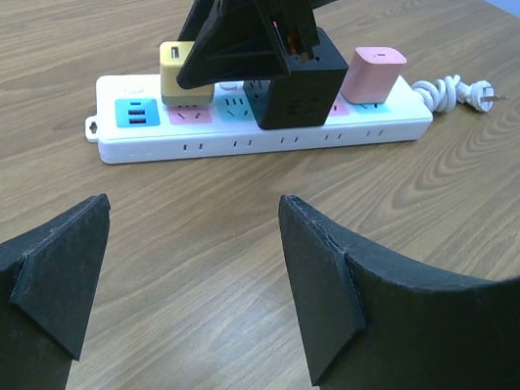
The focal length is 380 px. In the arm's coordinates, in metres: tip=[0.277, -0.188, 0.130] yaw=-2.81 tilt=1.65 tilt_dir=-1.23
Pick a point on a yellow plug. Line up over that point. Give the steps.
Yellow plug: at (172, 52)
Spot straight below the gripper: (180, 319)
Offset right in the image ≈ -0.017 m
Offset up in the image ≈ 0.154 m
Image right, in the arm's axes = (cos(yaw), sin(yaw)) = (cos(-2.81), sin(-2.81)) = (-0.946, -0.326)
Image up, in the arm's axes = (-sin(yaw), cos(yaw)) = (0.326, -0.946)
Move = offset right × image right + offset up × image up = -0.017 × (-0.946, -0.326) + 0.154 × (0.326, -0.946) = (0.066, -0.140) m
Target = tip + move = (0.277, -0.188) + (0.066, -0.140) = (0.343, -0.328) m
Distance to move = √(0.066² + (-0.140)²) = 0.155 m
Already lined up (within 0.02 m)? 0.155 ≥ 0.02, so no
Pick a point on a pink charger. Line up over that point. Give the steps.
Pink charger: at (375, 69)
Spot straight below the gripper: (180, 319)
Offset right in the image ≈ 0.151 m
Offset up in the image ≈ 0.183 m
Image right, in the arm's axes = (cos(yaw), sin(yaw)) = (cos(-2.81), sin(-2.81)) = (-0.946, -0.326)
Image up, in the arm's axes = (-sin(yaw), cos(yaw)) = (0.326, -0.946)
Move = offset right × image right + offset up × image up = 0.151 × (-0.946, -0.326) + 0.183 × (0.326, -0.946) = (-0.083, -0.222) m
Target = tip + move = (0.277, -0.188) + (-0.083, -0.222) = (0.194, -0.410) m
Distance to move = √((-0.083)² + (-0.222)²) = 0.237 m
Already lined up (within 0.02 m)? 0.237 ≥ 0.02, so no
